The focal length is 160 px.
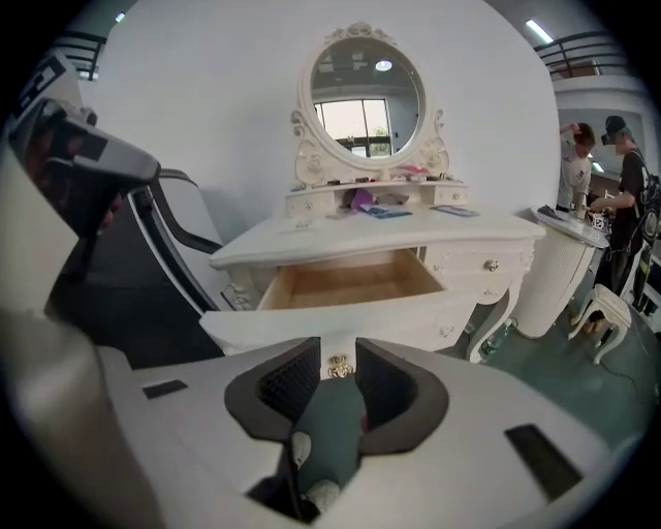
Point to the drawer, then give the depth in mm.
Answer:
(351, 281), 398 mm

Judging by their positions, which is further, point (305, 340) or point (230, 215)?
point (230, 215)

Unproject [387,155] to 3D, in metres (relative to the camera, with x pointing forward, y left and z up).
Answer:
(0.558, -0.228, 0.447)

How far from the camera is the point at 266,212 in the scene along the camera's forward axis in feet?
2.207

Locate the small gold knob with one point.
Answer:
(338,367)

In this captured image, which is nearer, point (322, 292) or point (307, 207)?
point (322, 292)

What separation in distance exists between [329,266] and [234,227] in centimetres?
58.4

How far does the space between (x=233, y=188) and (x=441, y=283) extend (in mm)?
835

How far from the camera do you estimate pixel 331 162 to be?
21.61 inches

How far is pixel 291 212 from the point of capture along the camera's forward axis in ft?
1.760

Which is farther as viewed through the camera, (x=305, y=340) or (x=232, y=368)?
(x=305, y=340)

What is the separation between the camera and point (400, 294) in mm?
337

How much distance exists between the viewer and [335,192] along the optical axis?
544 mm

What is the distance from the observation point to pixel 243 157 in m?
0.551

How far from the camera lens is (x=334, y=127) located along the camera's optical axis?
0.516m

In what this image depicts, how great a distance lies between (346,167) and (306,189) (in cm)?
19.8

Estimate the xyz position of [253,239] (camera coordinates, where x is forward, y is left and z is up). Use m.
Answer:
(0.370, 0.202, 0.059)

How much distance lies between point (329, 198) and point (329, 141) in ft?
0.779

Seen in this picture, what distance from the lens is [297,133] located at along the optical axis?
517 mm
